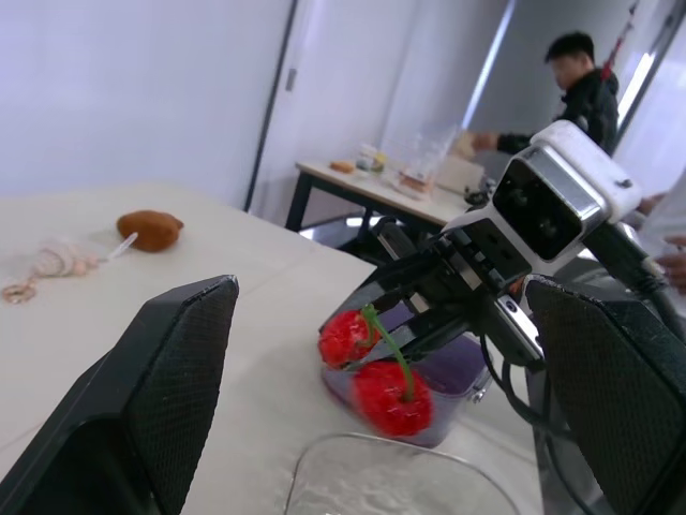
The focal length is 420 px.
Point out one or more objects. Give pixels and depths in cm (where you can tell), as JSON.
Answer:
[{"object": "cherries", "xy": [390, 396], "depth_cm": 16.6}, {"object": "person", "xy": [583, 86]}]

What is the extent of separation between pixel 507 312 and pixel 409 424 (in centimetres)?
6.2

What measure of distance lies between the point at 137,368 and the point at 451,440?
1.367ft

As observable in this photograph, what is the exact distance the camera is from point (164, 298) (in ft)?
0.253

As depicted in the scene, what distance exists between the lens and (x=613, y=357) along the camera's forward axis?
0.229 feet

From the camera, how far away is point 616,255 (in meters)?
0.176

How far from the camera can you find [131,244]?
0.579 m

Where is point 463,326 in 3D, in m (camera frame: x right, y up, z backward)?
(0.053, -0.032, -0.189)

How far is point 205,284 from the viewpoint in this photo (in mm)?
85

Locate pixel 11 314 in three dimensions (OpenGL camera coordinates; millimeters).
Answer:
(-316, -56, -394)

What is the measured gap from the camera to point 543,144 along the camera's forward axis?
0.170m

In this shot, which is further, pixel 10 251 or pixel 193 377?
pixel 10 251

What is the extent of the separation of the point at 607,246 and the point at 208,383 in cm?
17.1

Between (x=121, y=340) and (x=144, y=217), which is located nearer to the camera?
(x=121, y=340)

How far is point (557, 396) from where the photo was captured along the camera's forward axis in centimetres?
8.8

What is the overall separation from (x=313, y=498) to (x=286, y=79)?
4.137 ft

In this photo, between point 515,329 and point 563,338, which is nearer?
point 563,338

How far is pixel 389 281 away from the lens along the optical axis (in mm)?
203
